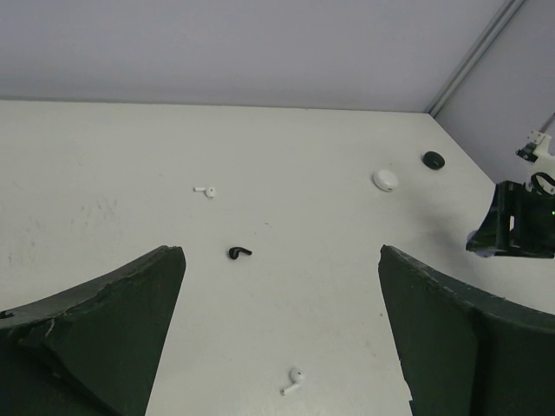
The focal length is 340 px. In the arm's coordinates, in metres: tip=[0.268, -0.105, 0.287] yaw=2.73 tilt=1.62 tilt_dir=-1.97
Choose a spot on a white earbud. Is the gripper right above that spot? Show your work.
White earbud: at (296, 374)
Going straight down, the gripper lands at: (199, 402)
Error right in the picture: about 0.102 m
Error up in the picture: about 0.036 m
Picture right, in the arm's axes = (cos(yaw), sin(yaw)) = (cos(2.73), sin(2.73)) = (-0.916, 0.400)
Picture up, in the arm's axes = (-sin(yaw), cos(yaw)) = (-0.400, -0.916)
Move = error right * picture right + error up * picture up = 0.102 * (-0.916, 0.400) + 0.036 * (-0.400, -0.916) = (-0.108, 0.008) m
Goal = tip + move = (0.268, -0.105) + (-0.108, 0.008) = (0.160, -0.097) m
Distance to move = sqrt((-0.108)^2 + 0.008^2) = 0.108 m
Lined up (within 0.02 m)? 0.108 >= 0.02, so no
